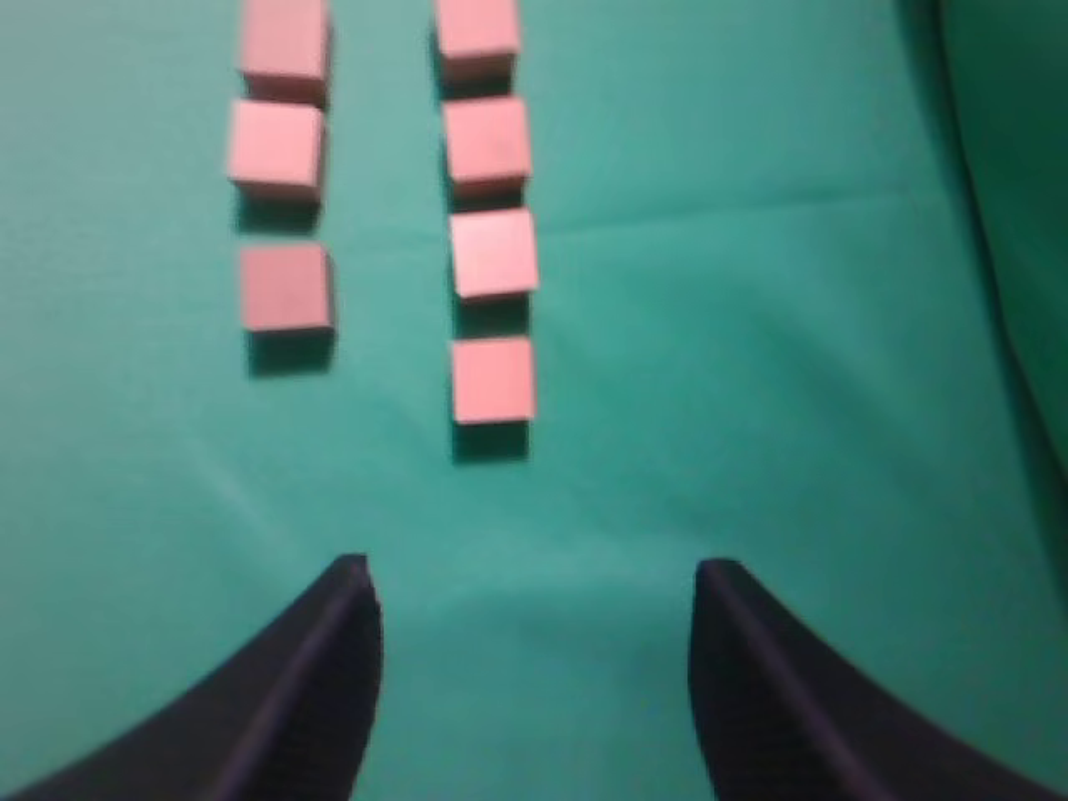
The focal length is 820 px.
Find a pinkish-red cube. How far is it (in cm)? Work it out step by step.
Pixel: (494, 249)
Opposite edges: (490, 210), (498, 296)
Span in pixels = sqrt((498 - 490)^2 + (296 - 210)^2) = 86 px
Physical span ≈ 3.2 cm
Distance = focal length * physical span / span in pixels = 820 * 3.2 / 86 = 30.5 cm
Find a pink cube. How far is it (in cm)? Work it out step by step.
Pixel: (491, 367)
Opposite edges: (491, 340), (495, 423)
Span in pixels = sqrt((495 - 491)^2 + (423 - 340)^2) = 83 px
Physical span ≈ 3.1 cm
Distance = focal length * physical span / span in pixels = 820 * 3.1 / 83 = 30.6 cm
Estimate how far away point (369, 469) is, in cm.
32.1
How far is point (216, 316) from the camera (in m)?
0.320
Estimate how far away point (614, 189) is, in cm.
33.9
